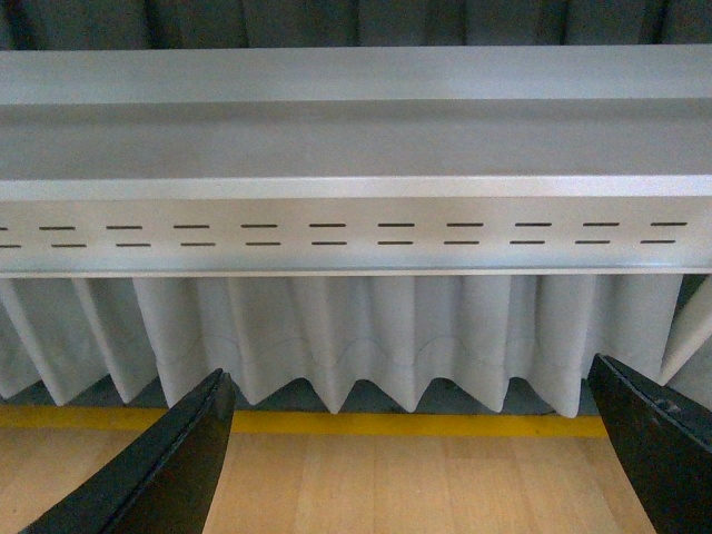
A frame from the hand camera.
1. Does the gap between the lens and pixel (x=532, y=496) exceed 400 mm?
Yes.
2. From the camera, how far is pixel (x=511, y=515)?
Roughly 662 mm.
3. what is distance of pixel (x=612, y=428) to the camera
91 mm from the camera.
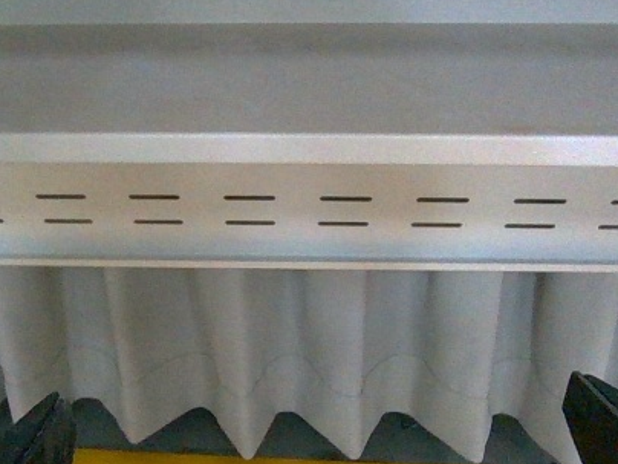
4. Does the gap between the lens and pixel (x=360, y=359) exceed 1900 mm?
No.
5. From the camera, how far is pixel (x=164, y=114)?
Roughly 399 mm.
6. what is distance of pixel (x=104, y=319) to the camera
773 mm from the camera.
